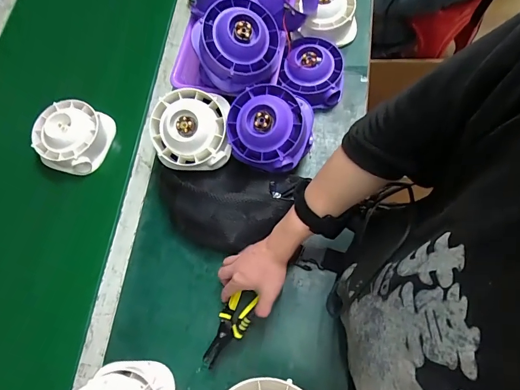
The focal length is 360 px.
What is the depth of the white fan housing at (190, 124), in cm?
63.4
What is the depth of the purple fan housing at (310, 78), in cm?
69.6
